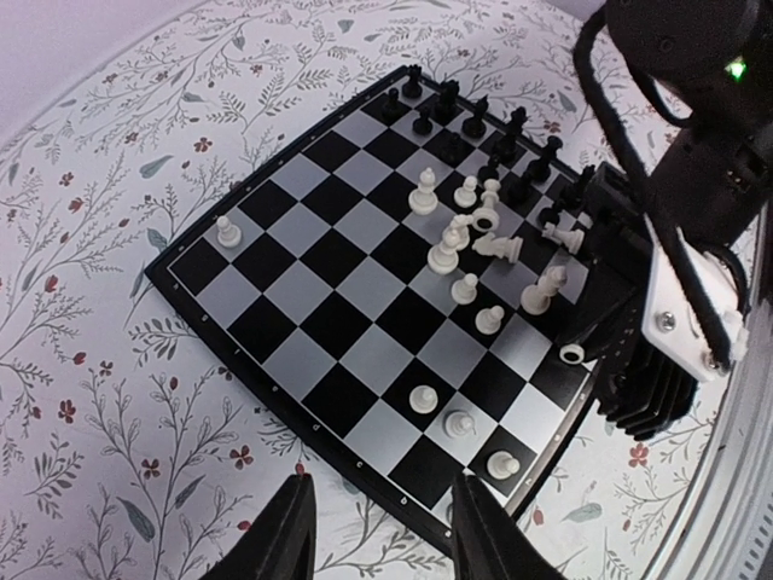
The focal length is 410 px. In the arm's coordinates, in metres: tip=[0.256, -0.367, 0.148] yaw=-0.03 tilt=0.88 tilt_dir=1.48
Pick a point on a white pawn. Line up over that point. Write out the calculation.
White pawn: at (230, 235)
Spot straight below the gripper: (368, 476)
Error right in the picture ≈ -0.091 m
Error up in the picture ≈ 0.140 m
Picture right, in the arm's axes = (cos(yaw), sin(yaw)) = (cos(-0.03), sin(-0.03)) = (1.000, -0.030)
Picture up, in the arm's axes = (-sin(yaw), cos(yaw)) = (0.030, 1.000)
Move = error right · picture right + error up · picture up = -0.091 · (1.000, -0.030) + 0.140 · (0.030, 1.000) = (-0.087, 0.143) m
Goal = tip + move = (0.256, -0.367) + (-0.087, 0.143) = (0.169, -0.224) m
Length of the move = √((-0.087)² + 0.143²) = 0.167 m
Lined up already (within 0.02 m)? 0.167 ≥ 0.02, so no
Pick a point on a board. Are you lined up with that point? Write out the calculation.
Board: at (326, 311)
Spot straight below the gripper: (368, 476)
Error right in the picture ≈ -0.026 m
Error up in the picture ≈ 0.095 m
Picture right, in the arm's axes = (cos(yaw), sin(yaw)) = (cos(-0.03), sin(-0.03)) = (1.000, -0.030)
Picture up, in the arm's axes = (-sin(yaw), cos(yaw)) = (0.030, 1.000)
Move = error right · picture right + error up · picture up = -0.026 · (1.000, -0.030) + 0.095 · (0.030, 1.000) = (-0.023, 0.096) m
Goal = tip + move = (0.256, -0.367) + (-0.023, 0.096) = (0.233, -0.271) m
Length of the move = √((-0.023)² + 0.096²) = 0.099 m
Lined up (within 0.02 m)? 0.099 ≥ 0.02, so no
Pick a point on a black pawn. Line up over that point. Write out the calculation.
Black pawn: at (423, 126)
Spot straight below the gripper: (368, 476)
Error right in the picture ≈ 0.038 m
Error up in the picture ≈ 0.244 m
Picture right, in the arm's axes = (cos(yaw), sin(yaw)) = (cos(-0.03), sin(-0.03)) = (1.000, -0.030)
Picture up, in the arm's axes = (-sin(yaw), cos(yaw)) = (0.030, 1.000)
Move = error right · picture right + error up · picture up = 0.038 · (1.000, -0.030) + 0.244 · (0.030, 1.000) = (0.045, 0.243) m
Goal = tip + move = (0.256, -0.367) + (0.045, 0.243) = (0.301, -0.124) m
Length of the move = √(0.045² + 0.243²) = 0.247 m
Lined up already (within 0.02 m)? 0.247 ≥ 0.02, so no
